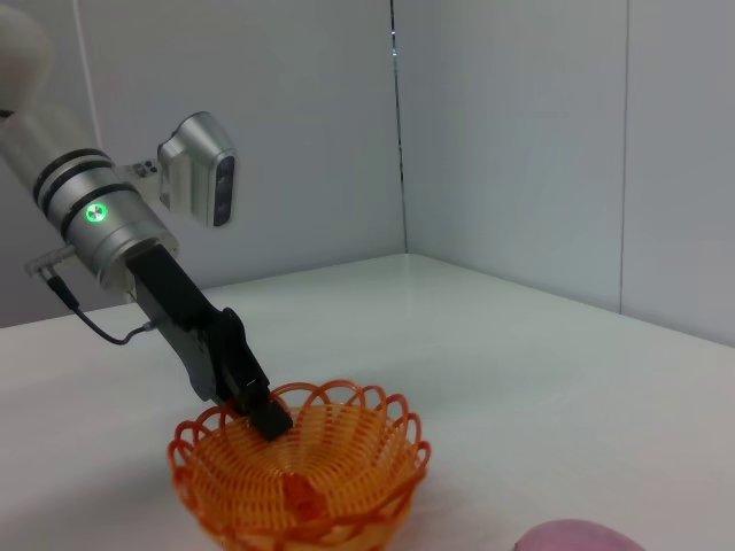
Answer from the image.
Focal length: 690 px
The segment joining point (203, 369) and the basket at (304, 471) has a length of 0.082 metres.
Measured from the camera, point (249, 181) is 0.904 metres away.
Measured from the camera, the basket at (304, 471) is 0.393 metres away.
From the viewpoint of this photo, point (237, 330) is 0.391 metres away.
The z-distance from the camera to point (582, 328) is 0.640 metres.
